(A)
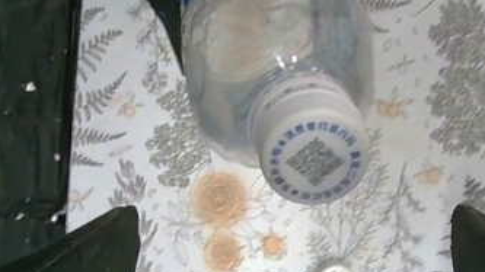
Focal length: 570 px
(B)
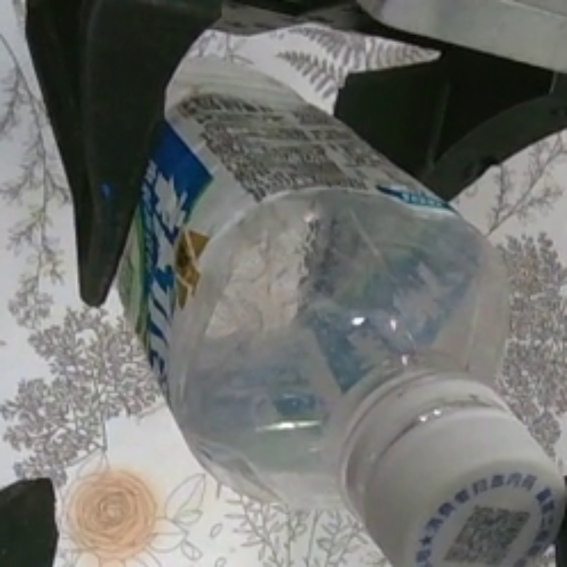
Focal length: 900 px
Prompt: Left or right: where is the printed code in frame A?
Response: right

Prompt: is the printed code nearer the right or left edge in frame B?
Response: right

